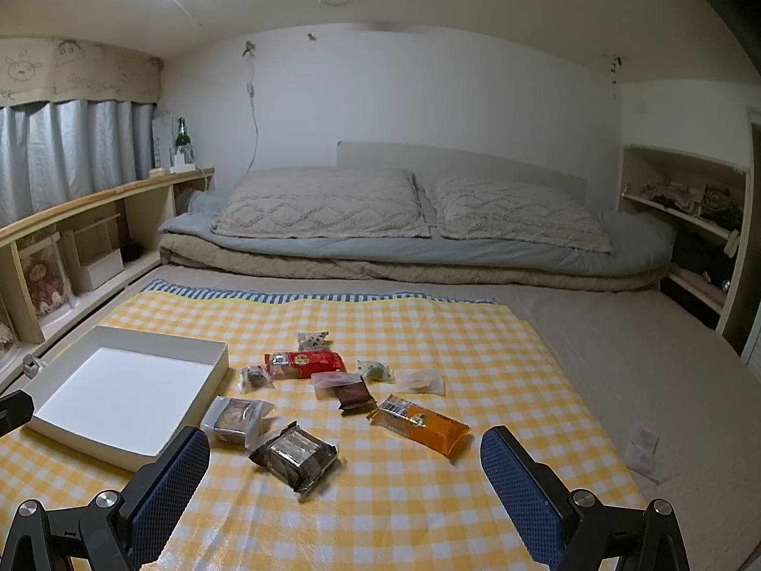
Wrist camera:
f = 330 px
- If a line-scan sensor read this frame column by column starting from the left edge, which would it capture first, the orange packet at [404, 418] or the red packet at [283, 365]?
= the red packet
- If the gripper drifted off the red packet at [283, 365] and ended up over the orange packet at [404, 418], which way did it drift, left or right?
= right
